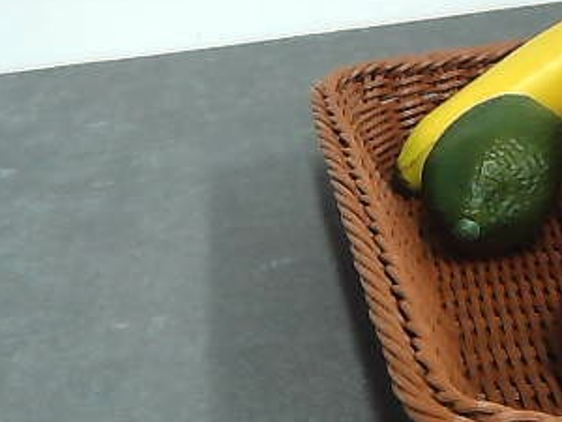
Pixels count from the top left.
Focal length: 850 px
[request] Could the gripper sweep through the whole right half of the photo and hit the green fruit at <493, 175>? Return JSON.
[reply] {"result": "yes"}
[request] If the green fruit at <493, 175> slid sideways at a constant speed, which way, left or right, would get it out of the photo sooner? Return JSON.
[reply] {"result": "right"}
[request] With x increasing rightward, is the step dx from the image centre to the wicker basket at <463, 329> positive? Return JSON.
[reply] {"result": "yes"}
[request] Which border of the image, left or right, is farther from the wicker basket at <463, 329>? Return JSON.
[reply] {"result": "left"}
